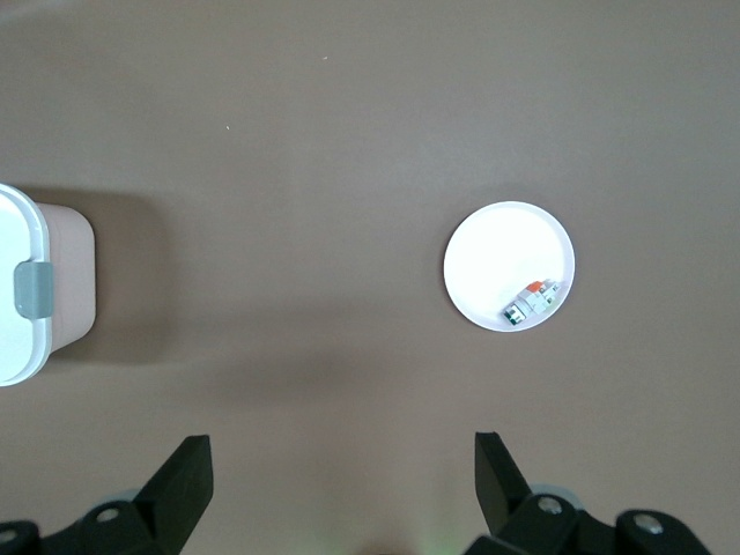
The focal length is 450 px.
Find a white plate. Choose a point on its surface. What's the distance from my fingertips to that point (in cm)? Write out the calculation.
Where the fingertips would meet: pixel (343, 442), depth ≈ 16.4 cm
White plate: pixel (490, 254), depth ≈ 64.2 cm
Forward = object depth - fingertip depth = 64.2 - 16.4 = 47.8 cm
Right of the fingertips ≈ 18.0 cm
Down from the fingertips ≈ -9.5 cm
Distance = √(forward² + right² + down²) = √(47.8² + 18.0² + (-9.5)²) = 52.0 cm
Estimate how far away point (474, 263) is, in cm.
64.3
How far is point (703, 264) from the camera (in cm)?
64.5
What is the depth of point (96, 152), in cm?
63.8
